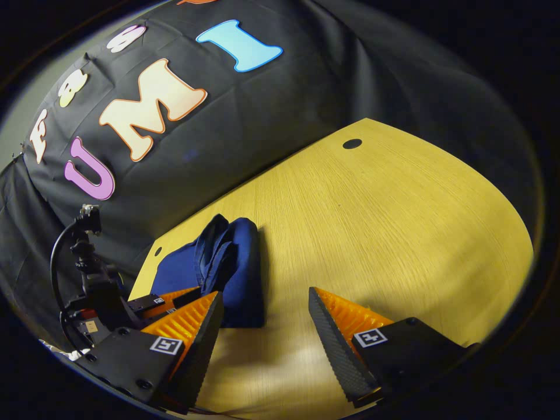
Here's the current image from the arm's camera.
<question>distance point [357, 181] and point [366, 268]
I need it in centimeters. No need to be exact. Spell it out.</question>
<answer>Twenty-one centimetres.</answer>
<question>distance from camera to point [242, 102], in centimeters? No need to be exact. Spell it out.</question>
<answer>Forty-six centimetres.</answer>
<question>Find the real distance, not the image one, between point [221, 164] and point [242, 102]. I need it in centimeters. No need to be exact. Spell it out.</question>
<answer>Twenty-four centimetres.</answer>
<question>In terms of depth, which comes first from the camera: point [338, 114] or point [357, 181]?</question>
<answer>Point [357, 181].</answer>
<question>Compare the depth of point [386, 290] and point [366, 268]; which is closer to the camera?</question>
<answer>Point [386, 290].</answer>
